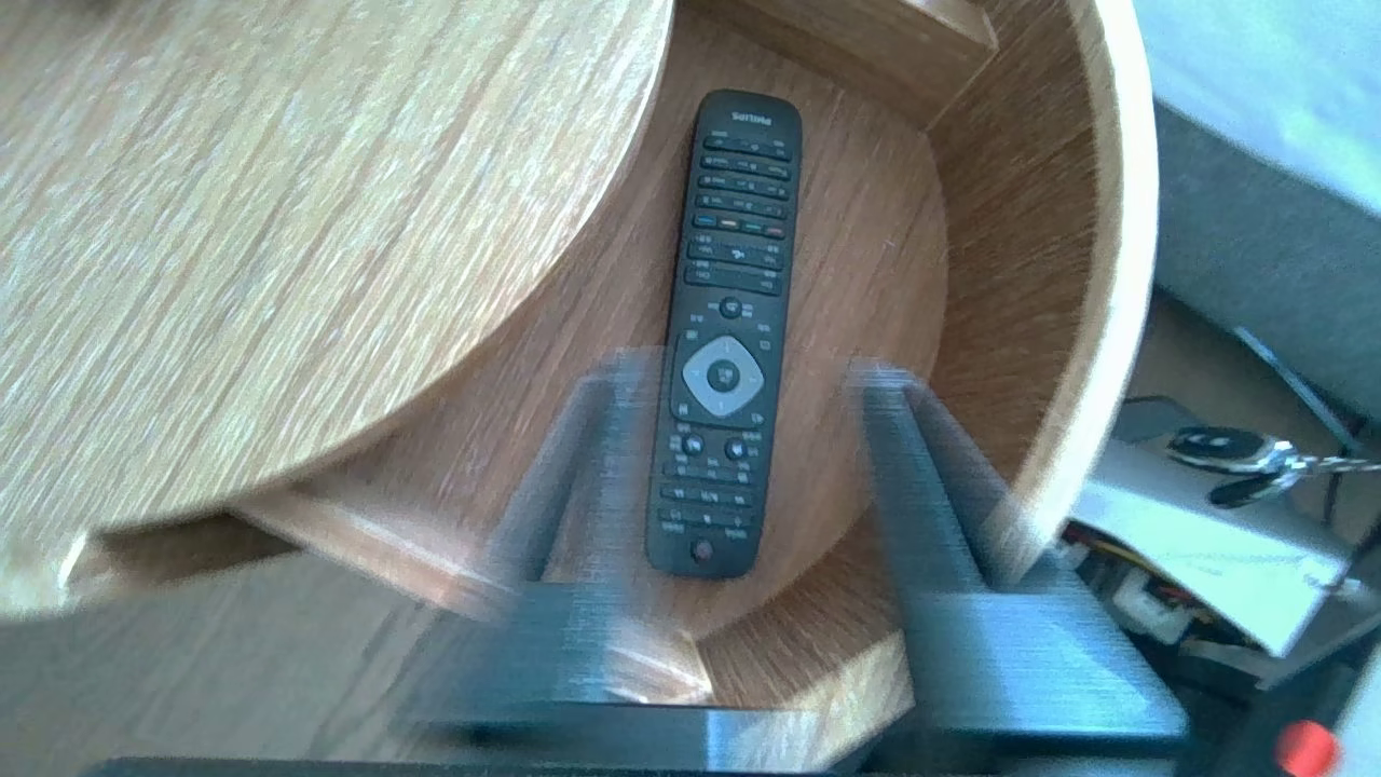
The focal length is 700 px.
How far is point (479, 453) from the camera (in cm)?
30.1
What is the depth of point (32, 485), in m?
0.190
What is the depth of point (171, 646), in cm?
74.5
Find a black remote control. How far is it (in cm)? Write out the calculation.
Pixel: (726, 327)
Opposite edges: (698, 577), (754, 94)
Span in pixels = sqrt((754 - 698)**2 + (577 - 94)**2) = 486 px
Actual span ~ 21.5 cm
Distance = focal length * actual span / span in pixels = 700 * 21.5 / 486 = 31.0 cm
